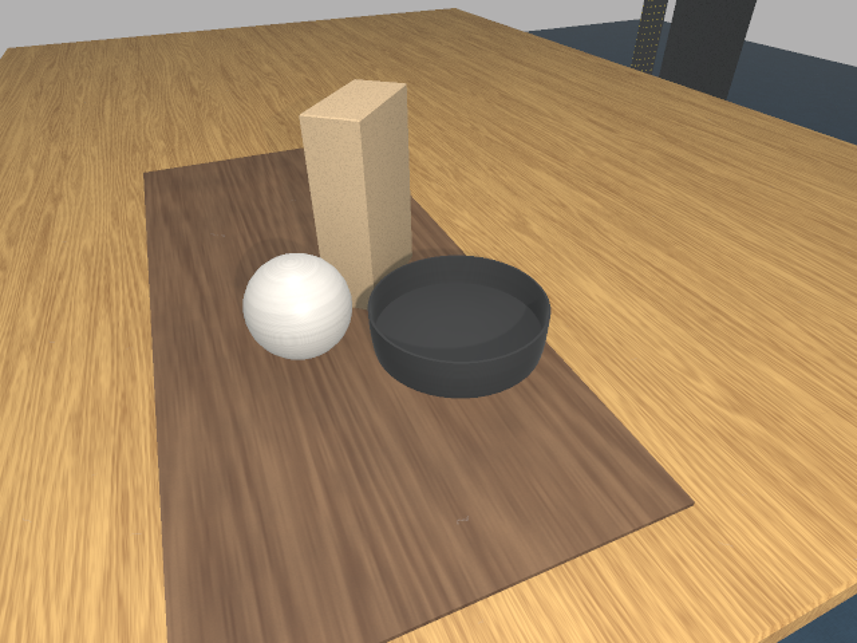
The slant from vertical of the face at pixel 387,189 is 0°.
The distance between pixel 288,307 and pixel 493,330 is 13.5 centimetres.
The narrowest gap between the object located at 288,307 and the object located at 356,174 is 1.6 centimetres.
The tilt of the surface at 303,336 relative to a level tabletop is 88°.
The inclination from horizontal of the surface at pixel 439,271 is 88°.
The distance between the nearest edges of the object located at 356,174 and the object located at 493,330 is 0.6 centimetres.
